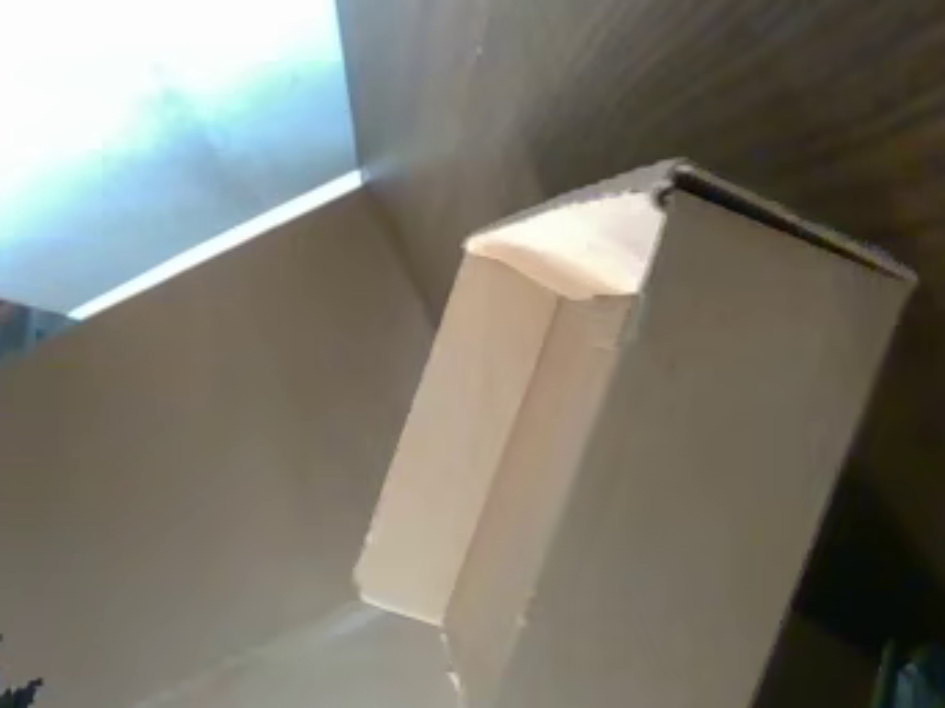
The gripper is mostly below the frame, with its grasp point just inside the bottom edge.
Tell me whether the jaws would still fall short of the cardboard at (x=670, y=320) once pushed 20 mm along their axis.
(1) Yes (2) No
(1) Yes
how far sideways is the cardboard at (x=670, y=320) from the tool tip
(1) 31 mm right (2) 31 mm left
(1) 31 mm right
